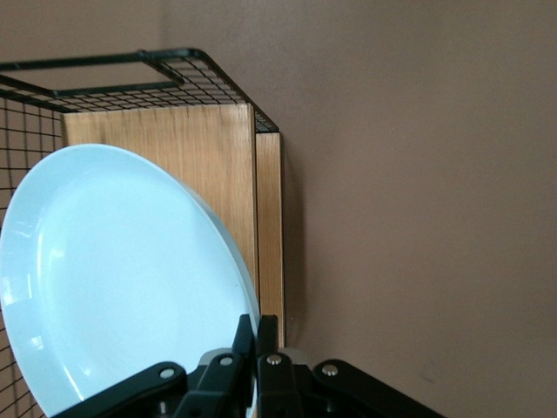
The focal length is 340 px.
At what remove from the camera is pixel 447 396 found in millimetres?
394

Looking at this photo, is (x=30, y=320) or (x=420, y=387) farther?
(x=420, y=387)

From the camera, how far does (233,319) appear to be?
16.4 cm

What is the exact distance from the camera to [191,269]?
0.169m

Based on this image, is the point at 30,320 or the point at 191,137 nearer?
the point at 30,320

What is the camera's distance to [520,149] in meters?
0.365

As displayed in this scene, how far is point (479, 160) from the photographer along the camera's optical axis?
37.2cm

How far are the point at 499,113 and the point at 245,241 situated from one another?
0.318 meters

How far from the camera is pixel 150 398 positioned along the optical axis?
0.325 ft

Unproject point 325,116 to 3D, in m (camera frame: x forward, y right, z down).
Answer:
(0.388, 0.052, -0.108)

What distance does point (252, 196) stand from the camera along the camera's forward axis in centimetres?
24.2

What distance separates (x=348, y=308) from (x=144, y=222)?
0.297m

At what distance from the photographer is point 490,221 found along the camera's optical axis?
1.235 feet

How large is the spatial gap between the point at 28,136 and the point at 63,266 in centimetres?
34.6

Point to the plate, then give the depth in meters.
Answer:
(123, 271), 0.182 meters

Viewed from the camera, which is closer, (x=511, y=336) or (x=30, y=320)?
(x=30, y=320)

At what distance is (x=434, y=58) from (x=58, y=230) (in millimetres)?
388

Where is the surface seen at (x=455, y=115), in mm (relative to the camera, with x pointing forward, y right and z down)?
(370, 194, -105)
